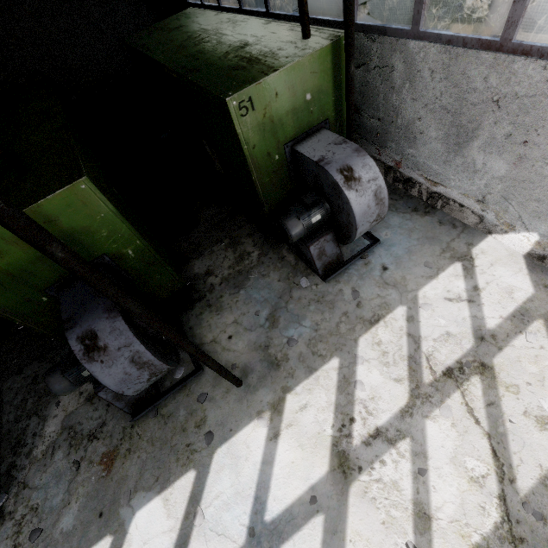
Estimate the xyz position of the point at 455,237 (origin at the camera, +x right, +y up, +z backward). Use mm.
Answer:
(3315, 663, -5049)

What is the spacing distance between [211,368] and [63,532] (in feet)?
10.6

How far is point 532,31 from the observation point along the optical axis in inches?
324

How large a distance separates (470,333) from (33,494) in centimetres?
705

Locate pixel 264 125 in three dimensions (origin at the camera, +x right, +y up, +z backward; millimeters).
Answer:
(-135, 2143, -3983)

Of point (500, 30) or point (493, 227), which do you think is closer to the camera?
point (493, 227)

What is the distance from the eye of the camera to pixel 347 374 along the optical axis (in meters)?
4.17

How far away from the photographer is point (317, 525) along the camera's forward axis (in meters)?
3.30

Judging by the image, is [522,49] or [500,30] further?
[500,30]

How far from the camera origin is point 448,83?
158 inches

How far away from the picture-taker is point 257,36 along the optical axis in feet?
15.1

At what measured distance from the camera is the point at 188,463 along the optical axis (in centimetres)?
398

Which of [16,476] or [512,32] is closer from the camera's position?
[512,32]

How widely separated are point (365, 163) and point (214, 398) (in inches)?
168

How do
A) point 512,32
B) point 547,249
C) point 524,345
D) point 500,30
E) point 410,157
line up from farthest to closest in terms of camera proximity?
1. point 500,30
2. point 410,157
3. point 547,249
4. point 524,345
5. point 512,32

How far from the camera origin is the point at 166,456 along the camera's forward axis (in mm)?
4104

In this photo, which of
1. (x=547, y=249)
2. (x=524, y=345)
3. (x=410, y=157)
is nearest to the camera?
(x=524, y=345)

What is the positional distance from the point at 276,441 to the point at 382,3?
1650 centimetres

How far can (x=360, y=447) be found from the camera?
363 cm

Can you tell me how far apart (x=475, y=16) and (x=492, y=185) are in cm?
966

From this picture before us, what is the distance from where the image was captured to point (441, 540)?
3.01 metres

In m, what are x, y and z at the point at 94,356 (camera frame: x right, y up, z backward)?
(-2.14, -0.99, -3.29)

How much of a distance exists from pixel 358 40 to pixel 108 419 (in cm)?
779
